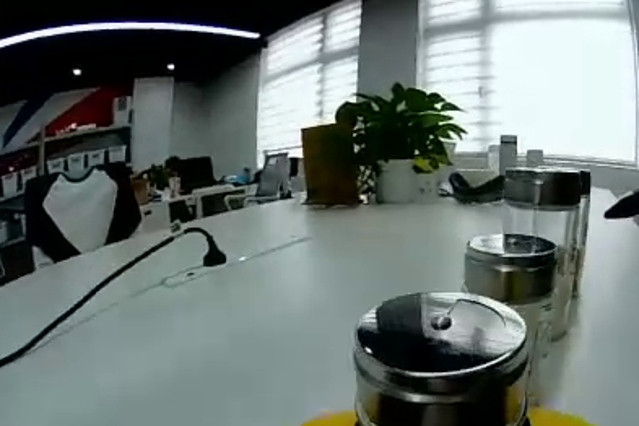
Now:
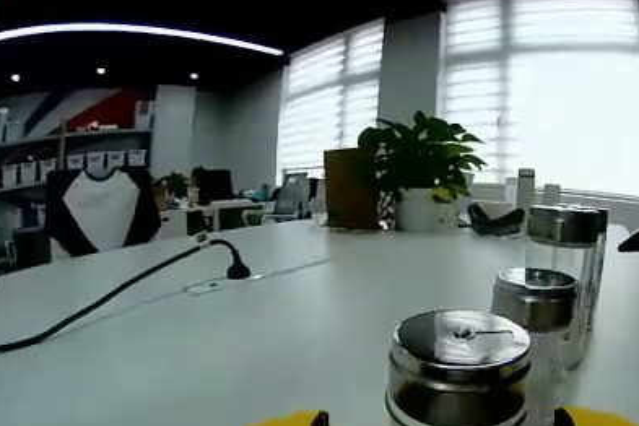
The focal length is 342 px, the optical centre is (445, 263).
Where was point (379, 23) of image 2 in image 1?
[357, 0]
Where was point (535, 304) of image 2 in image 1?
[512, 274]
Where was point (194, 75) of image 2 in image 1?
[171, 66]
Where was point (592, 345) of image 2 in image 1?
[578, 313]
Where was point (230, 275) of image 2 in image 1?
[206, 263]
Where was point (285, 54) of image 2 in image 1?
[262, 37]
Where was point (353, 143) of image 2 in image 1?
[332, 119]
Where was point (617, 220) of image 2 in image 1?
[602, 184]
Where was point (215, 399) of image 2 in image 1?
[192, 390]
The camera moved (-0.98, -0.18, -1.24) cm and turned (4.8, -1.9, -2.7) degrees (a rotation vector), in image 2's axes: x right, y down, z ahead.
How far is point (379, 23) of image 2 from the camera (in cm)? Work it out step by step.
Same point in image 1: (357, 0)
Lens distortion: too large to triangulate
Depth ≈ 284.4 cm
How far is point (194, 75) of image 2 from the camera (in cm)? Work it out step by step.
Same point in image 1: (171, 66)
Lens distortion: too large to triangulate
Depth ≈ 336.4 cm
